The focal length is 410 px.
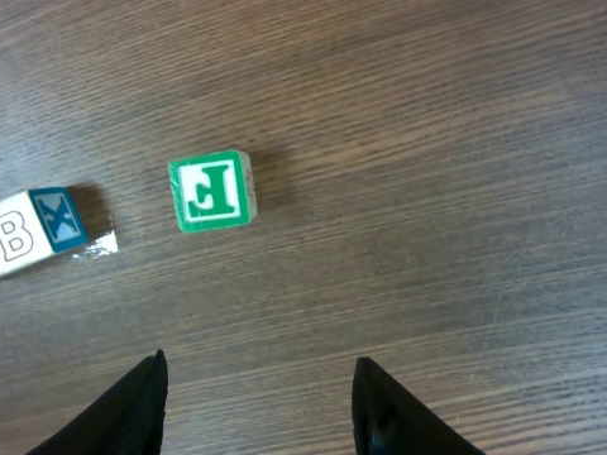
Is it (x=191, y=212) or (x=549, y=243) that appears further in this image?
(x=549, y=243)

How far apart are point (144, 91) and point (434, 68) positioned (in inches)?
5.10

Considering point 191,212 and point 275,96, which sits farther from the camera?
point 275,96

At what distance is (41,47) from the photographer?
7.08 inches

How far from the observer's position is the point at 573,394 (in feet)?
0.669

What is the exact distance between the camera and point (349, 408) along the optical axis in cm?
20.6

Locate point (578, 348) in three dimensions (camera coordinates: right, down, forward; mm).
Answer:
(125, 55, 201)

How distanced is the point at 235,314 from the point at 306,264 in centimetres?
4.3

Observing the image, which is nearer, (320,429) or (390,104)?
(390,104)

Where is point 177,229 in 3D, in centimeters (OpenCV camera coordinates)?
(-6.1, 0.1, 19.3)

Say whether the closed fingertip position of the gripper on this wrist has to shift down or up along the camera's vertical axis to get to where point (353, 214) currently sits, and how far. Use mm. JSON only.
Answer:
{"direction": "up", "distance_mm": 41}

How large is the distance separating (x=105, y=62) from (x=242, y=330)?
0.469 feet

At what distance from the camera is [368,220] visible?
0.631 ft

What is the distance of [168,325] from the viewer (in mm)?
200

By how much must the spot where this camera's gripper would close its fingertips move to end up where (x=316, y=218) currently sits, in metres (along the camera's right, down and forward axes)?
(0.016, -0.039, 0.098)

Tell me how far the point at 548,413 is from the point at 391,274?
3.93 inches

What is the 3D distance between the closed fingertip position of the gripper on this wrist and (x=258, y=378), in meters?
0.118

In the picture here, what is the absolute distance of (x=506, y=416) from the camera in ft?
0.675

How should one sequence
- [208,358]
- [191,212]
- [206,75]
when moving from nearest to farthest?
[191,212] < [206,75] < [208,358]

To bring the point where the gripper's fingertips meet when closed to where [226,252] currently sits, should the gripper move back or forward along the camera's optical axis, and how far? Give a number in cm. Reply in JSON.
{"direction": "forward", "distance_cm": 10.0}

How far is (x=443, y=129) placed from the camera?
18.6 cm

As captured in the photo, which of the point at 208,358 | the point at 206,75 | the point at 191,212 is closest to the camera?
the point at 191,212

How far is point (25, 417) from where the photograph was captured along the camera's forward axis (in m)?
0.209

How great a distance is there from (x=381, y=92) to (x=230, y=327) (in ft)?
0.427

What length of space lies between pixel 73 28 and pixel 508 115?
7.85 inches

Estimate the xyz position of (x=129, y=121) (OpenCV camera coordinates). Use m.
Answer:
(-0.082, -0.050, 0.185)

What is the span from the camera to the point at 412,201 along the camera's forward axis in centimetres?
19.1
